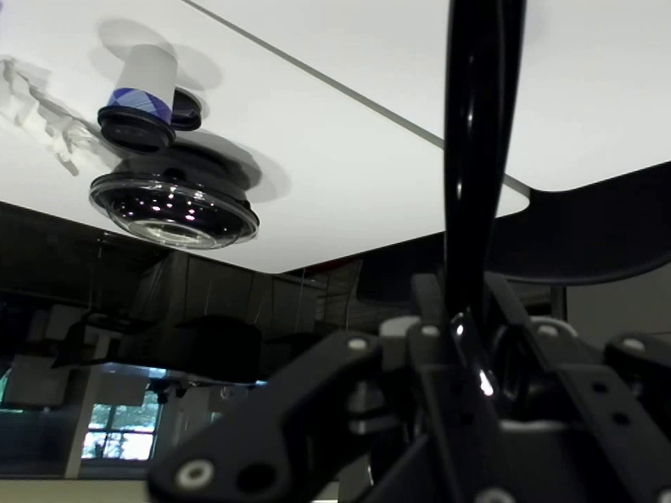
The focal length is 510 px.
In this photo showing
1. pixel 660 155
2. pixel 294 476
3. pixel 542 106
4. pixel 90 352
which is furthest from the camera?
pixel 90 352

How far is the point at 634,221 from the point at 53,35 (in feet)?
2.968

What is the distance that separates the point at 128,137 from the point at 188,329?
8.108ft

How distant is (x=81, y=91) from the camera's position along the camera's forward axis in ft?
2.226

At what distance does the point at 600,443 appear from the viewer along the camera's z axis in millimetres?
80

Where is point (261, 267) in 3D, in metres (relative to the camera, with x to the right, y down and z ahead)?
(-0.201, 0.045, 1.409)

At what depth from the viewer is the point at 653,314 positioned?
5.814 ft

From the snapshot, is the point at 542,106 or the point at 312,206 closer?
the point at 542,106

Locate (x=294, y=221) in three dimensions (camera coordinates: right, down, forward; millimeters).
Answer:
(-82, -61, 1039)

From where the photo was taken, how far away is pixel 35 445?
16.879 feet

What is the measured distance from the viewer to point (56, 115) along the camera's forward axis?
729mm

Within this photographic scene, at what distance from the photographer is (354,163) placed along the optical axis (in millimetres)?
775

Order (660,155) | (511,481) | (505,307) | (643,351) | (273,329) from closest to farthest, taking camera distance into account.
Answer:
1. (511,481)
2. (643,351)
3. (505,307)
4. (660,155)
5. (273,329)

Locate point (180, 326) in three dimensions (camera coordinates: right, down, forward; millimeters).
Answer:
(-874, 426, 2960)

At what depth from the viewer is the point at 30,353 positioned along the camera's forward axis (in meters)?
5.250

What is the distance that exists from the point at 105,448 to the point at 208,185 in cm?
550.3

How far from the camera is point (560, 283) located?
1021 mm

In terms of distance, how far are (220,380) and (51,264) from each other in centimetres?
284.2

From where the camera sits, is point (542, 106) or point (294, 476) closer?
point (294, 476)

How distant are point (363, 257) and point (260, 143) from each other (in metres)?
0.777

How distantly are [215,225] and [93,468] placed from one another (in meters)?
5.455

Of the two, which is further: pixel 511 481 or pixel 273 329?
pixel 273 329

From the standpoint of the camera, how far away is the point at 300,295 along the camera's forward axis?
13.133ft
